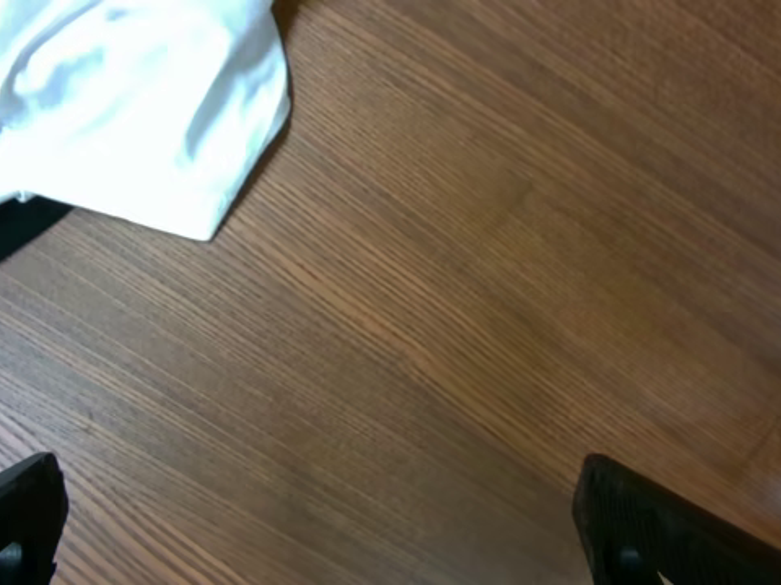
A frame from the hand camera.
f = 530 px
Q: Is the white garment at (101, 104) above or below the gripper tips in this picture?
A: above
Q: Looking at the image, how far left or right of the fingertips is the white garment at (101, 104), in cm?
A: 8.3 centimeters to the left
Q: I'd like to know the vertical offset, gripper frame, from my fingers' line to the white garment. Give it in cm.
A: 4.9 centimeters up
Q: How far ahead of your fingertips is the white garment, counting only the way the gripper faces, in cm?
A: approximately 13.7 centimeters
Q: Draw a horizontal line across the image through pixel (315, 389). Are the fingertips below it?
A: yes
